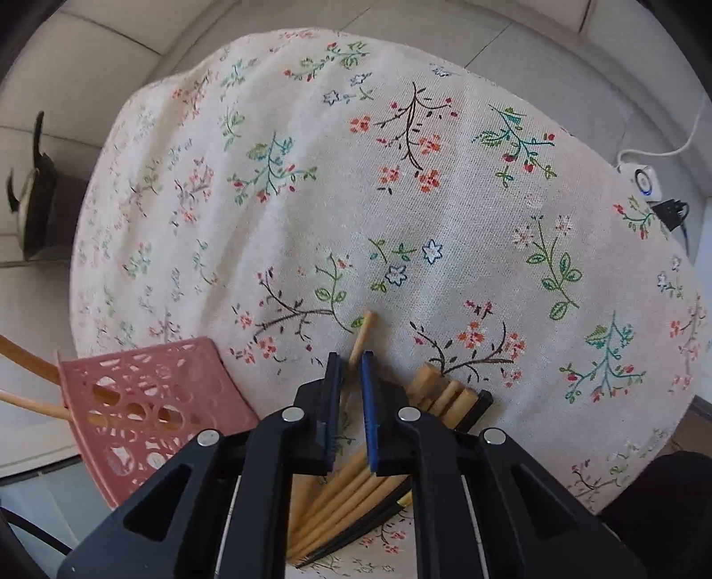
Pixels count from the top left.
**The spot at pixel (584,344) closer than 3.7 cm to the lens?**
no

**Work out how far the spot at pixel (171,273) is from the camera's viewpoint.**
about 16.7 cm

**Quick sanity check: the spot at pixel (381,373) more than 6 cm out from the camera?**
yes

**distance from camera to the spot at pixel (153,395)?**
about 9.9 cm

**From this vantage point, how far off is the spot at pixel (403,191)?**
about 11.2 cm

